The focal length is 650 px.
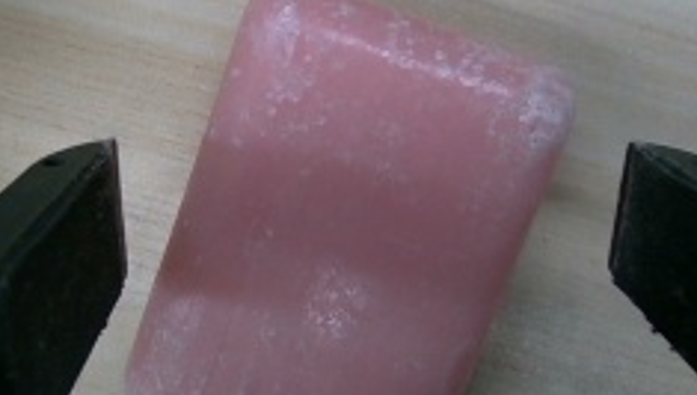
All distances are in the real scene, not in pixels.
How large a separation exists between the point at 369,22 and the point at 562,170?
0.196ft

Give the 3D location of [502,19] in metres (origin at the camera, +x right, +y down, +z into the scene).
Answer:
(0.028, -0.033, 0.119)

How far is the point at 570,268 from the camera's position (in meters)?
0.127

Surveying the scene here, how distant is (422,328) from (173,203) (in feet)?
0.207

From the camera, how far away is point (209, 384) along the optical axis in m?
0.088

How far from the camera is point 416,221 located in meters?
0.083

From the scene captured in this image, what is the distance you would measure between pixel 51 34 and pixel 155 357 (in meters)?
0.073

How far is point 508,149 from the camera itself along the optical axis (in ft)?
0.267

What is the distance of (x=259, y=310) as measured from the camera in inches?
3.40

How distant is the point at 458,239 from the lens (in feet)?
0.275

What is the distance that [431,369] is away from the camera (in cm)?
8.7

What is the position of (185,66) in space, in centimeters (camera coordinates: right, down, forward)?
(-3.2, -2.6, 12.3)

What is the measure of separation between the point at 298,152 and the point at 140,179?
5.8 cm

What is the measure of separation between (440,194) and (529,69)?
0.019m

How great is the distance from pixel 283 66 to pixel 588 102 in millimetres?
67

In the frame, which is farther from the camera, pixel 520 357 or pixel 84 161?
pixel 520 357

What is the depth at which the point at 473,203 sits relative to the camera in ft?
0.272

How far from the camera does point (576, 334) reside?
0.422 feet

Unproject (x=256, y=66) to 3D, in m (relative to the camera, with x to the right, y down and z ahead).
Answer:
(-0.012, -0.017, 0.080)

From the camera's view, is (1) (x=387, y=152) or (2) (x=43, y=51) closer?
(1) (x=387, y=152)

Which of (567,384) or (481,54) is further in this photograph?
(567,384)
